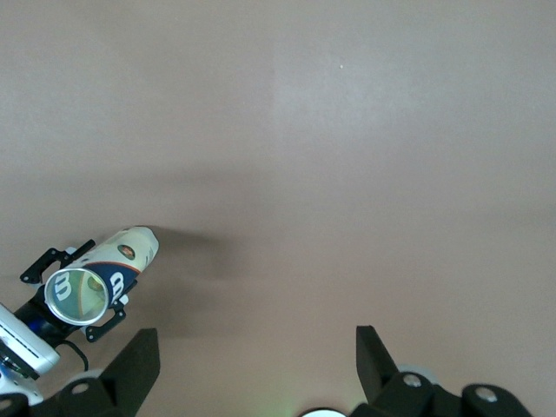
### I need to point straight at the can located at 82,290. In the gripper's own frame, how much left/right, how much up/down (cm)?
Left: 25.9cm; down: 8.5cm.

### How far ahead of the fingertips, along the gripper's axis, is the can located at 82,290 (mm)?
~290mm.

